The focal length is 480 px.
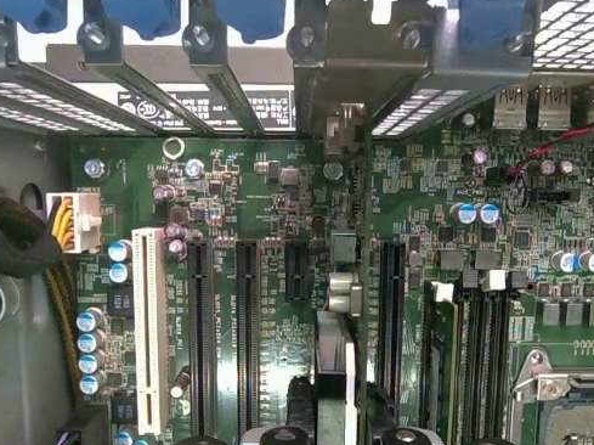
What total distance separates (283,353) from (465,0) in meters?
0.161

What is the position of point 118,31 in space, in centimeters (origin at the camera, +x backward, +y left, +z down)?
(-9.3, 3.4, -3.6)

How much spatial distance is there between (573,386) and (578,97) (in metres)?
0.125

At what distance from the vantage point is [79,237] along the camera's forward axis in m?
0.184

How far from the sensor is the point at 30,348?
0.185m

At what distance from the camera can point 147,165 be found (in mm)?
204

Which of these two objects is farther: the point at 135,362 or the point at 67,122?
the point at 135,362

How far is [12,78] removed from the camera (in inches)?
4.13

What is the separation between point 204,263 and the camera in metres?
0.204

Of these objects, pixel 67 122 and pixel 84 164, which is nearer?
pixel 67 122

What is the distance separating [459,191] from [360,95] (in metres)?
0.097

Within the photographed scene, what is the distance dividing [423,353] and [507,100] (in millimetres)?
111

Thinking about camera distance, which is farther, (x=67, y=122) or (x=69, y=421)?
(x=69, y=421)

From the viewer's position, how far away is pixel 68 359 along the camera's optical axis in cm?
20.5

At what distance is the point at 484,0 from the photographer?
0.082 m

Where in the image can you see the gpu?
(335, 440)

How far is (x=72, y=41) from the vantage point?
0.317 feet

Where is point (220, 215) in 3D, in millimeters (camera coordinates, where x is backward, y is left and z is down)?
(-205, 32, -3)
